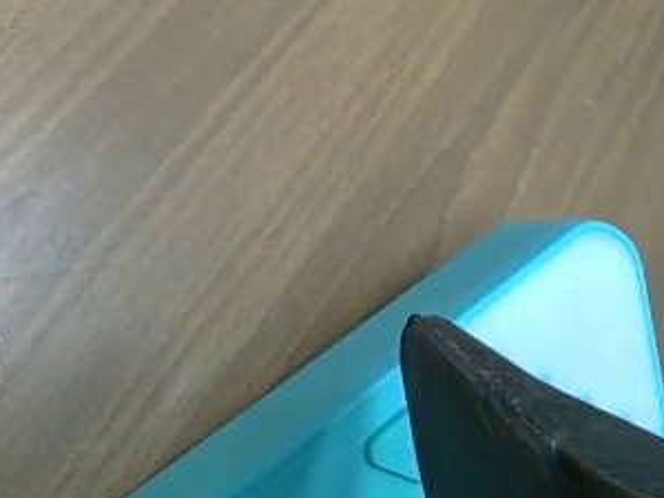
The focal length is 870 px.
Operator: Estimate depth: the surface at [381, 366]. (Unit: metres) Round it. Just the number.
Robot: 0.17
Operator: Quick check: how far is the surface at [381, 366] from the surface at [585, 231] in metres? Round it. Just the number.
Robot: 0.06
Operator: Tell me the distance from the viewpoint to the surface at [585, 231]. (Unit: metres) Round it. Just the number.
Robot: 0.19
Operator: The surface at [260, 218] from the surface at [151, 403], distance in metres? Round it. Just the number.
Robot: 0.05
